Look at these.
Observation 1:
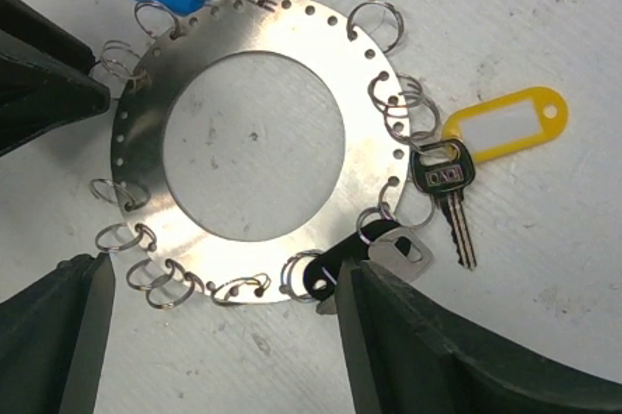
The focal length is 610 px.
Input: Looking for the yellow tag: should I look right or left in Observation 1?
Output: Right.
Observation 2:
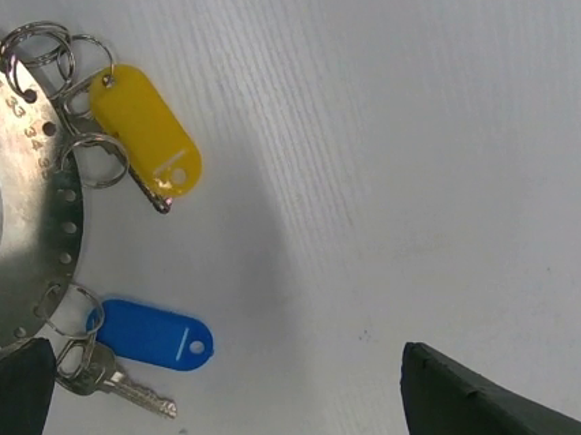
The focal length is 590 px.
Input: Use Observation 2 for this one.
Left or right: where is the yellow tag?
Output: Left.
